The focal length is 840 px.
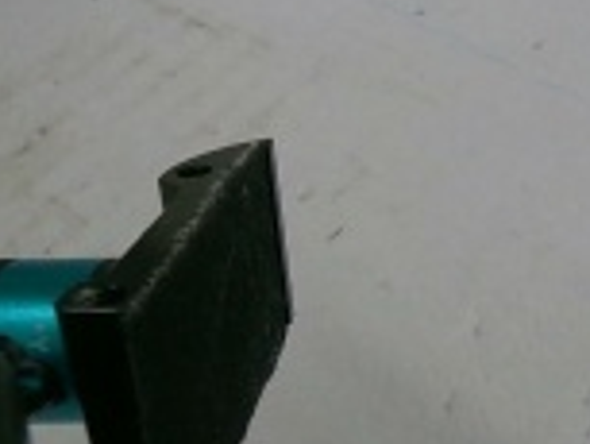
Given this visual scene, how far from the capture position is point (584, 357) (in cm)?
17.0

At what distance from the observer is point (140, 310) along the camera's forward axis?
0.080 metres

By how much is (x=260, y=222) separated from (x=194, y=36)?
0.157 meters

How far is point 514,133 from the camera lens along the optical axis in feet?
0.707

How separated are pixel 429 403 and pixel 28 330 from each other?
0.328ft

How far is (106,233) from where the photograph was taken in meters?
0.213

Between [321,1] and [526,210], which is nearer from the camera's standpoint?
[526,210]

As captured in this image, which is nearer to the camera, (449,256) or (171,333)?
(171,333)

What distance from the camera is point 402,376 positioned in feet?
0.573

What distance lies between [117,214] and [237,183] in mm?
118

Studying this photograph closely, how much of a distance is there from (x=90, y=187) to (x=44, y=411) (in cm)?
14.1

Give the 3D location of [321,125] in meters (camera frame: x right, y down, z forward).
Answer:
(0.008, -0.025, 0.228)

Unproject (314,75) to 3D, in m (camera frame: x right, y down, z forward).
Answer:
(0.006, -0.041, 0.241)

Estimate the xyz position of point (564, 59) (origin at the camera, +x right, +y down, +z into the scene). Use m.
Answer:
(0.077, -0.047, 0.232)

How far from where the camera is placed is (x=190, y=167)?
108mm

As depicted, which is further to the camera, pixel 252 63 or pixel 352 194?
pixel 252 63

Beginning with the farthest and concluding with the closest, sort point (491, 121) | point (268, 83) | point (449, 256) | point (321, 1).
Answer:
point (321, 1), point (268, 83), point (491, 121), point (449, 256)

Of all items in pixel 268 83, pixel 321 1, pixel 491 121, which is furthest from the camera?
pixel 321 1

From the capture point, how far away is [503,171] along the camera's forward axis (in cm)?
20.7

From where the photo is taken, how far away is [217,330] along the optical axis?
9.6 centimetres

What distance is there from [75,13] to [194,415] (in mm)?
208

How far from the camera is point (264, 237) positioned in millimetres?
115
